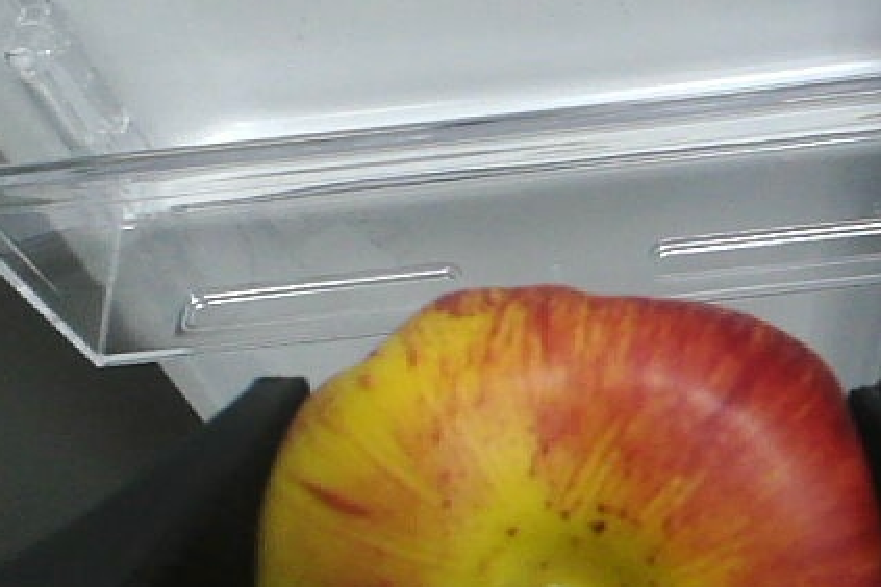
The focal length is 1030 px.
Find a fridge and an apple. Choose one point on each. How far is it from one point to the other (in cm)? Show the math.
Fridge: at (848, 40), depth ≈ 34.0 cm
Apple: at (571, 508), depth ≈ 8.6 cm
Gap across the image ≈ 11.7 cm
Depth gap = 34.0 − 8.6 = 25.4 cm
Distance = √(gap across the image² + depth gap²) = √(11.7² + 25.4²) = 28.0 cm
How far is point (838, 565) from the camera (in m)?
0.09
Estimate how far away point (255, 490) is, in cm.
9.7
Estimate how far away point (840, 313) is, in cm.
49.6
